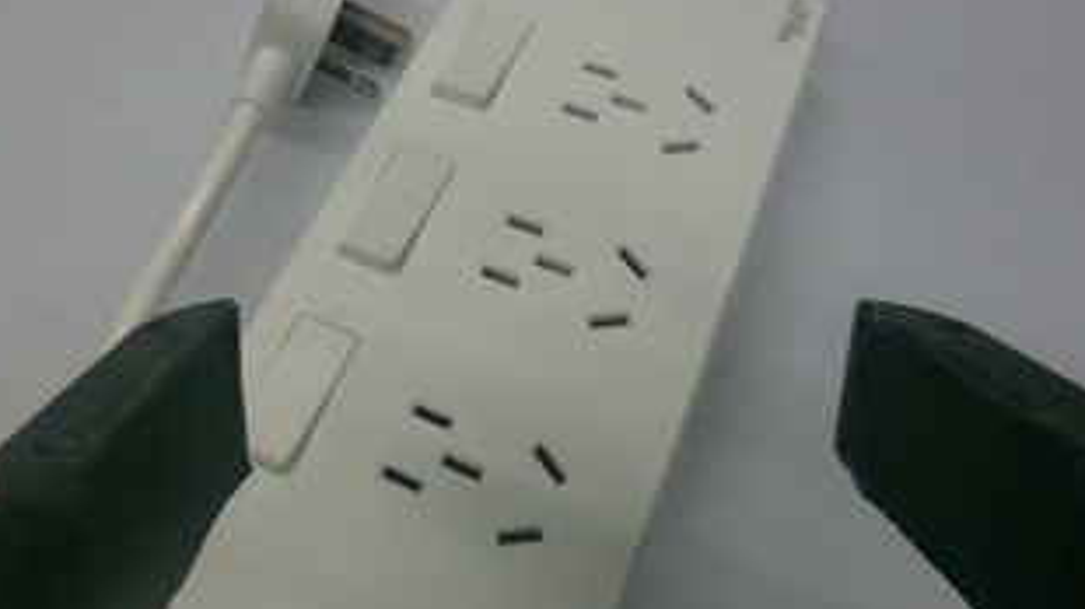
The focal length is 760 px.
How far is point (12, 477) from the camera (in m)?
0.063
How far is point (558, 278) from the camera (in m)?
0.151
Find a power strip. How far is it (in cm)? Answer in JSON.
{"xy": [481, 337], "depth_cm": 14.7}
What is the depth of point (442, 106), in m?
0.171
